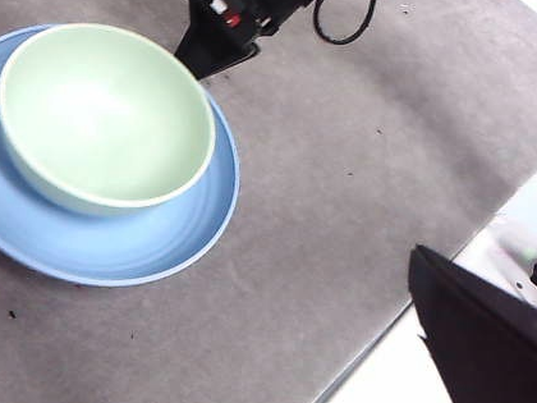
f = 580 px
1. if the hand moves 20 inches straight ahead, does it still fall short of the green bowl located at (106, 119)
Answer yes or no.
no
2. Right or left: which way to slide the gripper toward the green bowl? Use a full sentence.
The side of the gripper that the green bowl is on is the left.
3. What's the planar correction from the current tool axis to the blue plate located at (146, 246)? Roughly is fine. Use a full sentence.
Aligning the claw with the blue plate located at (146, 246) in the gripper frame takes 1 inch left and 6 inches down.
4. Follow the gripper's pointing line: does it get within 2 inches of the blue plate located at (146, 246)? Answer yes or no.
no
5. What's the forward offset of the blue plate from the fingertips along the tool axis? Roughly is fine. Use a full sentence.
Projected onto the approach axis, the distance from the fingertips to the blue plate comes to 9 inches.
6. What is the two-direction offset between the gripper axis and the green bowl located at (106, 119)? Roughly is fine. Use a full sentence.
To center the green bowl located at (106, 119) on the tool axis, the gripper moves 3 inches left and 3 inches down.
